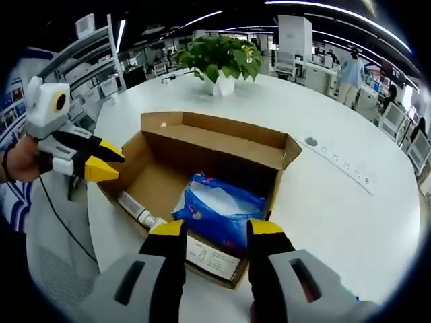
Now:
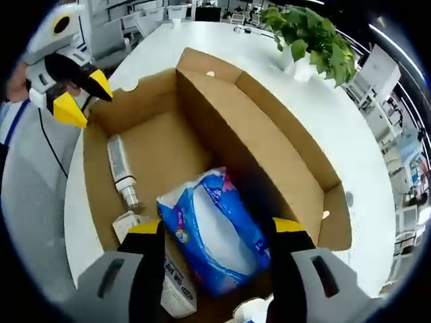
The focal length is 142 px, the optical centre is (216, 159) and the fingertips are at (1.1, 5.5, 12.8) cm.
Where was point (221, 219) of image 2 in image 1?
[216, 194]
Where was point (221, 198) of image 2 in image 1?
[209, 182]
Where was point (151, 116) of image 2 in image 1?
[140, 172]
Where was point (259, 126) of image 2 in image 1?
[210, 138]
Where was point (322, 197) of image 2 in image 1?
[280, 152]
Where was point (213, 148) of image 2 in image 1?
[189, 169]
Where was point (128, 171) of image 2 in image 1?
[143, 206]
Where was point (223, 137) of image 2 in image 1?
[192, 157]
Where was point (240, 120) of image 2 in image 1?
[197, 139]
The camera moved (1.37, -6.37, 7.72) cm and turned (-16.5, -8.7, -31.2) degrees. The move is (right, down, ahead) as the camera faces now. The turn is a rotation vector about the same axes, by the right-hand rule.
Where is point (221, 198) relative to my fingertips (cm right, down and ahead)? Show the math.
Match in image 1: (209, 182)
Lens distortion: small
Corrected for the turn = (209, 182) rotated by (16.5, 8.7, 31.2) degrees = (230, 142)
Parallax in y = 142 - 198 = -56 px
Pixels from centre = 142 - 159 = -17 px
Depth = (focal length · move down - pixels from centre · move ahead) / parallax = (142 · (-6.37) - (-17) · 7.72) / (-56) = (-904.54 - (-131.24)) / (-56) = -773.3 / (-56) = 13.8 cm
Right of the camera = (x - centre x) · depth / focal length = (221 - 216) · 13.8 / 142 = 0.5 cm
Down from the camera = (y - centre y) · depth / focal length = (198 - 159) · 13.8 / 142 = 3.8 cm
Offset = (right, down, depth) - fingertips = (0.5, 3.8, 13.8) - (1.1, 5.5, 12.8) = (-0.6, -1.7, 1.0) cm
Between the fingers? maybe
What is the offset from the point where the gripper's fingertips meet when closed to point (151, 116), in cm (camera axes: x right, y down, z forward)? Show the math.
Match in image 1: (140, 172)
Lens distortion: too large to triangulate
Estimated depth ≈ 22.8 cm
Right of the camera ≈ -11.6 cm
Down from the camera ≈ -7.6 cm
Offset = (right, down, depth) - fingertips = (-11.6, -7.6, 22.8) - (1.1, 5.5, 12.8) = (-12.7, -13.1, 10.0) cm
Between the fingers? no
